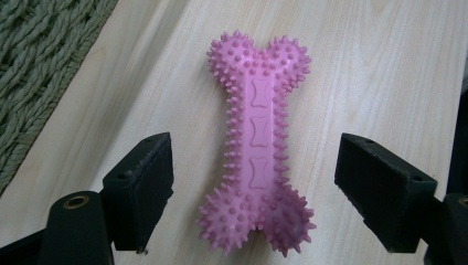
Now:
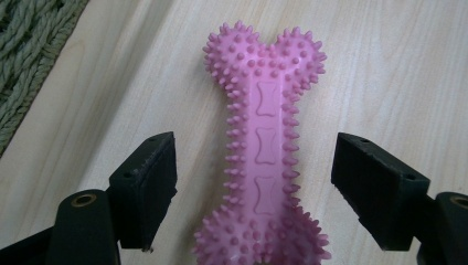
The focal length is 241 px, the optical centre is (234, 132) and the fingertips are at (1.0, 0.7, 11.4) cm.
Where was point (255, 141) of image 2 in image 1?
[250, 128]
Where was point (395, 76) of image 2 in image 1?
[374, 78]
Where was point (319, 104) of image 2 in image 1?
[307, 101]
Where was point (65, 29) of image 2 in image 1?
[90, 38]
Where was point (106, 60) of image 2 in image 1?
[123, 64]
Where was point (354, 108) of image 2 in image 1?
[338, 105]
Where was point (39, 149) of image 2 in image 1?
[64, 139]
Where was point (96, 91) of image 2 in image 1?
[114, 89]
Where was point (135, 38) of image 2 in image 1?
[148, 45]
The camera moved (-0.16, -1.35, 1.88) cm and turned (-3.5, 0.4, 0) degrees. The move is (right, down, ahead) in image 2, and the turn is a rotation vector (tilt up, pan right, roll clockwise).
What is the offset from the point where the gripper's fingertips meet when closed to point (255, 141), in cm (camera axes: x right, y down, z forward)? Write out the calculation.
Same point in image 1: (250, 128)
Lens distortion: small
Without the rotation = (250, 128) rotated by (3.5, -0.4, 0) degrees = (248, 113)
Disparity in y = 113 - 141 = -28 px
Pixels from centre = 113 - 132 = -19 px
Depth = (focal length * move down - pixels from centre * move ahead) / disparity = (241 * (-1.35) - (-19) * 1.88) / (-28) = (-325.35 - (-35.72)) / (-28) = -289.63 / (-28) = 10.3 cm
Right of the camera = (x - centre x) * depth / focal length = (255 - 234) * 10.3 / 241 = 0.9 cm
Down from the camera = (y - centre y) * depth / focal length = (141 - 132) * 10.3 / 241 = 0.4 cm
From the fingertips = (right, down, depth) - fingertips = (0.9, 0.4, 10.3) - (1.0, 0.7, 11.4) = (-0.1, -0.3, -1.1) cm
Would closing now pinch that exact spot? yes
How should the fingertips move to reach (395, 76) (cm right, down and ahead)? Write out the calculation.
Same point in image 1: (374, 78)
Lens distortion: small
Without the rotation = (374, 78) rotated by (3.5, -0.4, 0) degrees = (374, 63)
Disparity in x = 374 - 395 = -21 px
Pixels from centre = 374 - 234 = 140 px
Depth = (focal length * move right - pixels from centre * move ahead) / disparity = (241 * (-0.16) - 140 * 1.88) / (-21) = (-38.56 - 263.2) / (-21) = -301.76 / (-21) = 14.4 cm
Right of the camera ≈ 9.8 cm
Down from the camera ≈ -3.4 cm
From the fingertips = (right, down, depth) - fingertips = (9.8, -3.4, 14.4) - (1.0, 0.7, 11.4) = (8.8, -4.1, 3.0) cm
Would closing now pinch that exact spot? no
